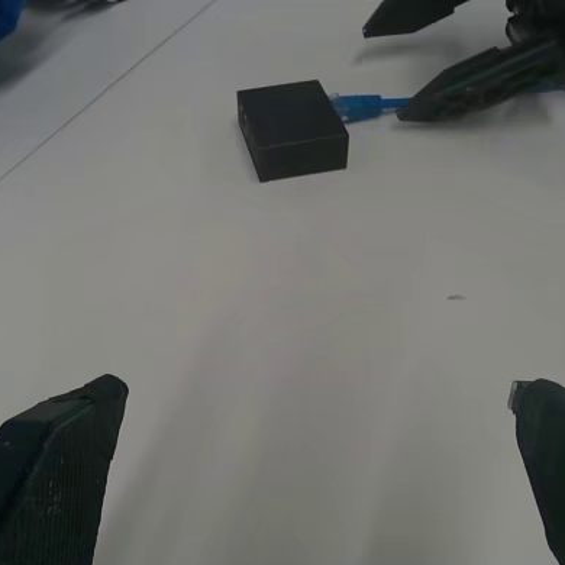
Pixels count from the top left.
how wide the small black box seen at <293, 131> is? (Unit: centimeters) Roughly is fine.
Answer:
The small black box seen at <293, 131> is approximately 4 cm in width.
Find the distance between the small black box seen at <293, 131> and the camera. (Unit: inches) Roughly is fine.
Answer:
The estimated depth of the small black box seen at <293, 131> from the camera is 10 in.
